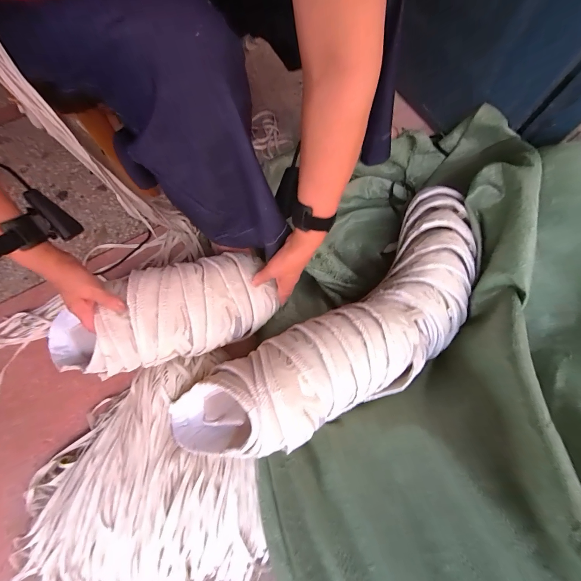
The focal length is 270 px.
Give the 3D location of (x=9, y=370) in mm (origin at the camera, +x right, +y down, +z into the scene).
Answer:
(-573, 163, 555)

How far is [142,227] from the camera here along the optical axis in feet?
2.124

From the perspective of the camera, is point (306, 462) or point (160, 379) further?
point (160, 379)

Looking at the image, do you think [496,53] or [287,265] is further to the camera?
[496,53]

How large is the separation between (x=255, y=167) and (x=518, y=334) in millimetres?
382

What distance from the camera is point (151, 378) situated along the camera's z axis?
0.475m

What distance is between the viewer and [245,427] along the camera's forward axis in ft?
1.200

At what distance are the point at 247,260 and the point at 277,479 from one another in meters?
0.341

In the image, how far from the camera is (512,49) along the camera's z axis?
0.508 metres

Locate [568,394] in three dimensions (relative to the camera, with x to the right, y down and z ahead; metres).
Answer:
(0.355, 0.133, 0.348)

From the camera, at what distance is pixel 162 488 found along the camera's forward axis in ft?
1.349

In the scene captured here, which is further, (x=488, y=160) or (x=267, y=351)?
(x=488, y=160)

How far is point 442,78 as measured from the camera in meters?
0.638

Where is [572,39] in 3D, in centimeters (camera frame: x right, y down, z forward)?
(45.0, -40.0, 43.4)

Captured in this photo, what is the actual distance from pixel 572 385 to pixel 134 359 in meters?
0.608

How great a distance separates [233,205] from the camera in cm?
31.5

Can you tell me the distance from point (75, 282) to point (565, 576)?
580 millimetres

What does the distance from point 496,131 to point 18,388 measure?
110.5 centimetres

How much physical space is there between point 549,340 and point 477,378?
131 mm

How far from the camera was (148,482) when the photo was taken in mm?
416

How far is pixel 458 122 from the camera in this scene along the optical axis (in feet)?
2.110

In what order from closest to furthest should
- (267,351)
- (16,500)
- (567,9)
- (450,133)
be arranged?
(267,351)
(567,9)
(16,500)
(450,133)

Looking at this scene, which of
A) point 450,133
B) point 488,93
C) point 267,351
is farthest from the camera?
point 450,133
